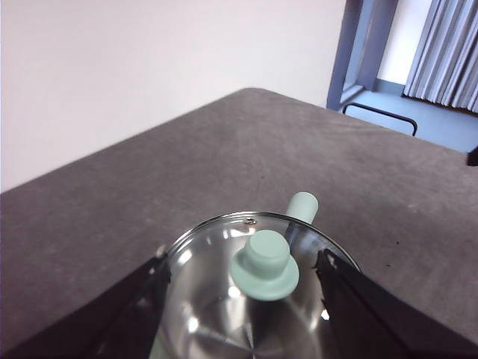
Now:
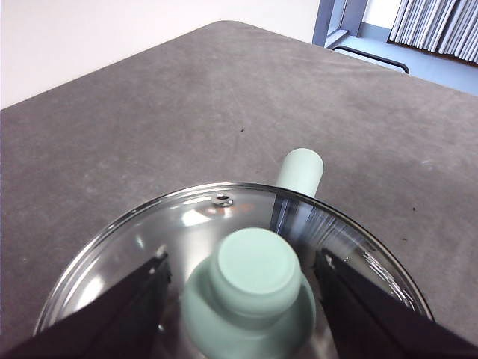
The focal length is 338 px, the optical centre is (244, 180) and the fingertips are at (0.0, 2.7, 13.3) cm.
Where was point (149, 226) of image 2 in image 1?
[212, 232]
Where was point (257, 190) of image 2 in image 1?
[271, 218]
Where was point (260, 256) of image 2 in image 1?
[270, 242]
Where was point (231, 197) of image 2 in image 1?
[255, 219]
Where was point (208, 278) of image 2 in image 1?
[244, 253]
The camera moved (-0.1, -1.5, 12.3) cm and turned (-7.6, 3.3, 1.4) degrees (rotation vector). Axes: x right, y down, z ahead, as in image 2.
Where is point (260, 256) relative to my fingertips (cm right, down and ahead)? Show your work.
Match in image 1: (270, 242)
Lens distortion: small
Corrected for the turn = (270, 242) rotated by (7.6, -3.3, -1.4) degrees = (251, 196)
Shift in y = 196 - 256 = -60 px
Pixels from centre = 196 - 180 = 16 px
Depth = (focal length * move down - pixels from centre * move ahead) / shift = (338 * (-1.5) - 16 * 12.3) / (-60) = (-507 - 196.8) / (-60) = -703.8 / (-60) = 11.7 cm
Right of the camera = (x - centre x) * depth / focal length = (260 - 244) * 11.7 / 338 = 0.6 cm
Down from the camera = (y - centre y) * depth / focal length = (256 - 180) * 11.7 / 338 = 2.6 cm
Offset = (right, down, depth) - fingertips = (0.6, 2.6, 11.7) - (0.0, 2.7, 13.3) = (0.6, -0.1, -1.6) cm
Between the fingers? yes
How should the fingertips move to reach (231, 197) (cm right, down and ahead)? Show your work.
Match in image 1: (255, 219)
Lens distortion: small
Corrected for the turn = (255, 219) rotated by (7.6, -3.3, -1.4) degrees = (236, 174)
Shift in y = 174 - 197 = -23 px
Pixels from centre = 174 - 180 = -6 px
Depth = (focal length * move down - pixels from centre * move ahead) / shift = (338 * (-1.5) - (-6) * 12.3) / (-23) = (-507 - (-73.8)) / (-23) = -433.2 / (-23) = 18.8 cm
Right of the camera = (x - centre x) * depth / focal length = (231 - 244) * 18.8 / 338 = -0.7 cm
Down from the camera = (y - centre y) * depth / focal length = (197 - 180) * 18.8 / 338 = 0.9 cm
Offset = (right, down, depth) - fingertips = (-0.7, 0.9, 18.8) - (0.0, 2.7, 13.3) = (-0.7, -1.8, 5.5) cm
Between the fingers? no
